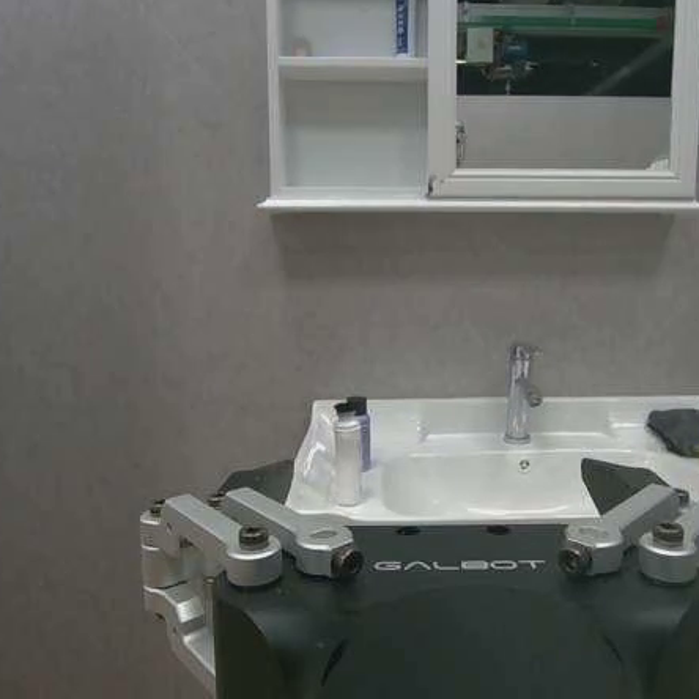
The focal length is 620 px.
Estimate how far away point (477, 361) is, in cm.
120.7
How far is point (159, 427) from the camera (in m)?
1.21
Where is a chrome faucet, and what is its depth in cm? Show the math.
Position in the image: (525, 395)
Edges: (522, 442), (527, 344)
Size in the image = √((527 − 522)² + (442 − 344)²) = 98 px
Real size ≈ 18.8 cm
Depth = focal length × real size / size in the image = 620 × 18.8 / 98 = 118.9 cm
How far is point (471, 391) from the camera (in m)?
1.22
